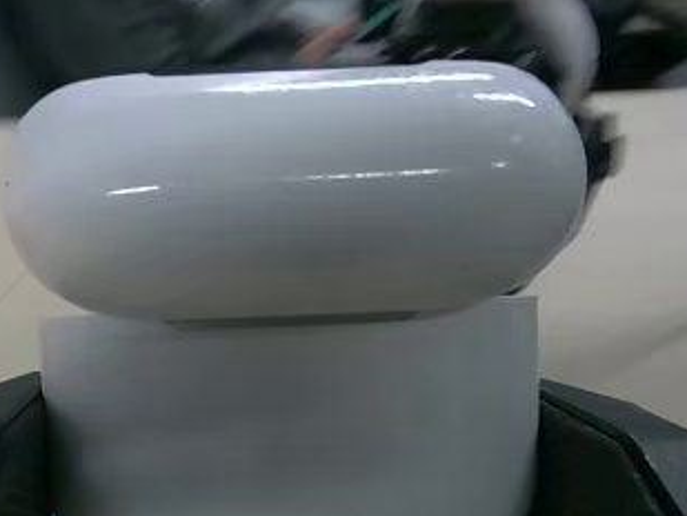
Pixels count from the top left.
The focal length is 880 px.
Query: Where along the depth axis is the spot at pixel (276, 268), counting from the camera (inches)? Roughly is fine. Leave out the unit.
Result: 3
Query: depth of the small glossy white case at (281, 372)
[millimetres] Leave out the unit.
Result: 84
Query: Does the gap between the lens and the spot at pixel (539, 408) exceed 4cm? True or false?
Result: True.
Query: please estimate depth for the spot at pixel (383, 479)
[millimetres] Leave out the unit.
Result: 85
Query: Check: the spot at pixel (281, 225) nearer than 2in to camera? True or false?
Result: False.
